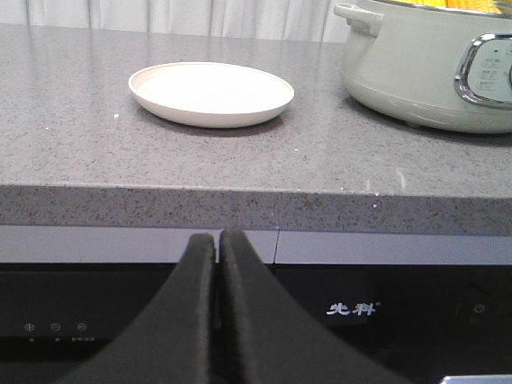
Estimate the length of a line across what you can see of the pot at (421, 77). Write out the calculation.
True size ≈ 12.3 cm
Edge pixels: (414, 124), (432, 7)
Size in pixels = √((432 − 414)² + (124 − 7)²) = 118 px
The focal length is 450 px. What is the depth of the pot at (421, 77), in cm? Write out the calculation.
Distance from the camera = focal length × true size ÷ size in pixels = 450 × 12.3 ÷ 118 = 46.9 cm
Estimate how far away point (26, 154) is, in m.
0.402
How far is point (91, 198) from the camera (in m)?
0.365
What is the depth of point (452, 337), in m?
0.480
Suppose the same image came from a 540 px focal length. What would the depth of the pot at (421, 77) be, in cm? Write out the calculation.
Distance from the camera = focal length × true size ÷ size in pixels = 540 × 12.3 ÷ 118 = 56.3 cm
